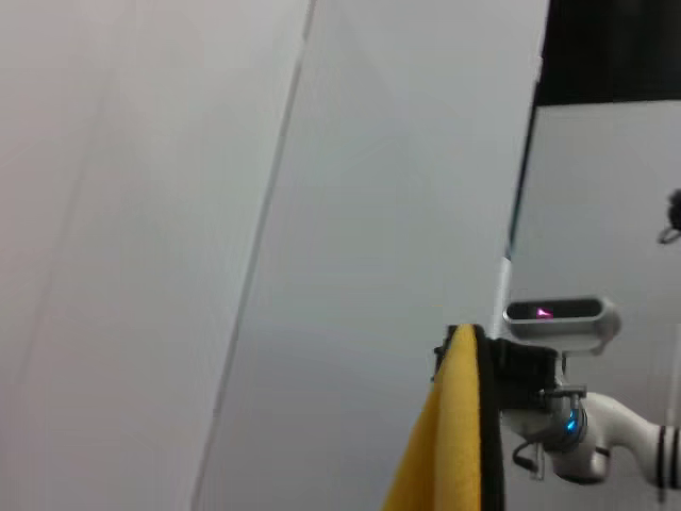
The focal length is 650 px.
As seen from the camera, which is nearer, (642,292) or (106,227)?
(106,227)

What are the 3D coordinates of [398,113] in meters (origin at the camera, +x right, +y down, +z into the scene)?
(0.099, -0.222, 0.991)

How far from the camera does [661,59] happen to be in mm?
2747

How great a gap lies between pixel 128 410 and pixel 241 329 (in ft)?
0.816

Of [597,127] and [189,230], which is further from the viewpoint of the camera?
[597,127]

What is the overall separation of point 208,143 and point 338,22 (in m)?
0.333

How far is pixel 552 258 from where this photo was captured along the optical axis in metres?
1.115

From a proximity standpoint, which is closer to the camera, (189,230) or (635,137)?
(189,230)

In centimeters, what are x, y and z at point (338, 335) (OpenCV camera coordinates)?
(0.8, 11.3, 94.4)

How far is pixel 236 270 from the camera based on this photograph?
36.88 inches

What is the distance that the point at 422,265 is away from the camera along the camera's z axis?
0.952 meters

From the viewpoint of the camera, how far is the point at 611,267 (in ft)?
3.617

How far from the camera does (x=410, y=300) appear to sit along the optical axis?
0.944m

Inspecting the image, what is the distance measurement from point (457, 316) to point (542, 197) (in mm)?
343

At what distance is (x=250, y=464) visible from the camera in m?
0.918

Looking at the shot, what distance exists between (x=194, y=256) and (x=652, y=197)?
803 mm

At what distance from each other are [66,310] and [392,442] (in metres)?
0.480

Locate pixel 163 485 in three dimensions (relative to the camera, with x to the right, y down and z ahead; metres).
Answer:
(-0.210, 0.281, 0.807)

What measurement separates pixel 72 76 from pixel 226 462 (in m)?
0.557

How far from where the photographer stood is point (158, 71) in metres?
0.745

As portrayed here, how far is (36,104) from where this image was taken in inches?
23.23
